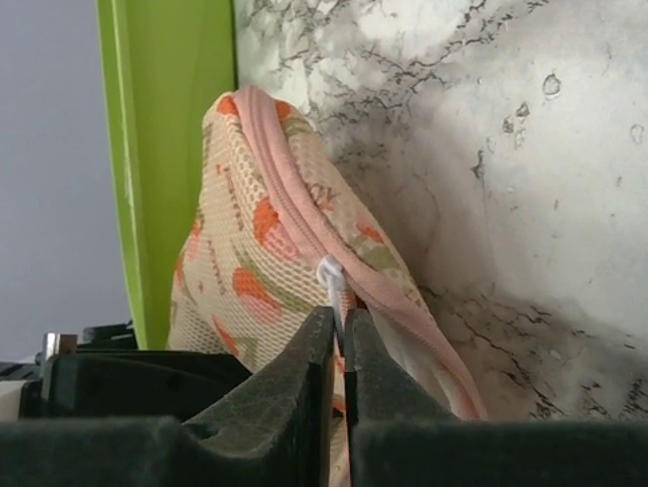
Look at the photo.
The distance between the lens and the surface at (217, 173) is 0.227 m.
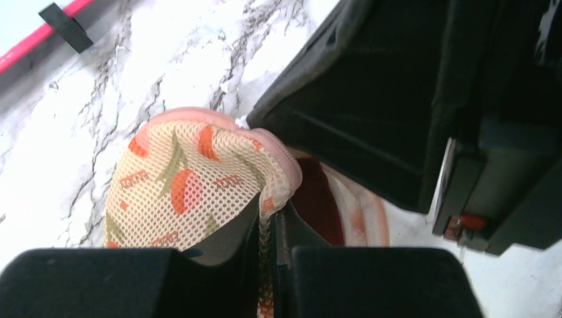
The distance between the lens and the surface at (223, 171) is 0.130 m.
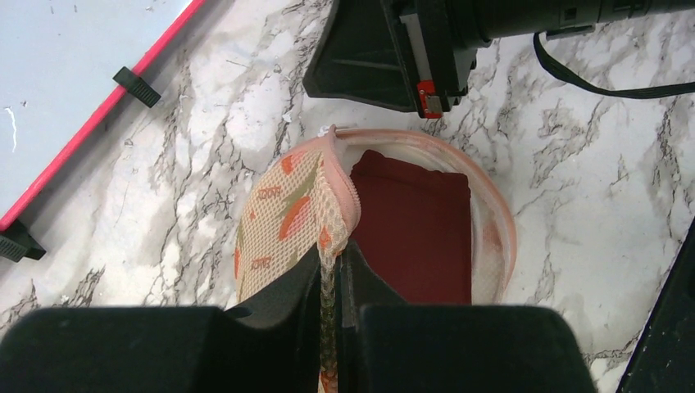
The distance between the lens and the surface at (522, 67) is 0.285 m.
